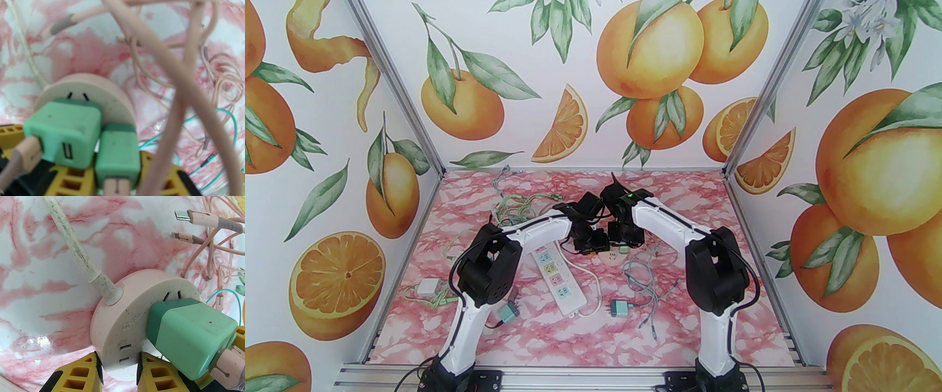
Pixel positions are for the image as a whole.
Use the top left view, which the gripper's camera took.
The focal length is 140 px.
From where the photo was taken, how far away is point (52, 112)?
3.02 inches

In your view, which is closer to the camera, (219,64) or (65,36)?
(65,36)

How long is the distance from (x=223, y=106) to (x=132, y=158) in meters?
0.17

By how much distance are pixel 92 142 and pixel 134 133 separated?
3.4 cm

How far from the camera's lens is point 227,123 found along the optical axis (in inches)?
6.62

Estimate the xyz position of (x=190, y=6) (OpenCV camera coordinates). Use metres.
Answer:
(0.077, -0.100, 0.110)

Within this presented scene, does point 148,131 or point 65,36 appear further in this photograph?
point 148,131

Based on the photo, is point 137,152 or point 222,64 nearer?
point 137,152

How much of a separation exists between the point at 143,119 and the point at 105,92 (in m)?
0.07

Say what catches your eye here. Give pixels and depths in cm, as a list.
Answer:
- socket (115, 99): 10.2 cm
- smaller plug (118, 155): 7.2 cm

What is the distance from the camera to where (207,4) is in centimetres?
10.8

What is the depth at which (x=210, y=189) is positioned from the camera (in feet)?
0.82

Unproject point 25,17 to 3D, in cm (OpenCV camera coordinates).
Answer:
(-10.7, -8.8, 9.9)

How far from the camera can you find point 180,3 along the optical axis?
0.358 feet

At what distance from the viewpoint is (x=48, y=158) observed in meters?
0.07

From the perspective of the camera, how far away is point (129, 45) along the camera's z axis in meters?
0.12

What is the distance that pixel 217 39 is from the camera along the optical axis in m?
0.12

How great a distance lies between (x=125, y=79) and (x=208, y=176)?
0.927 feet
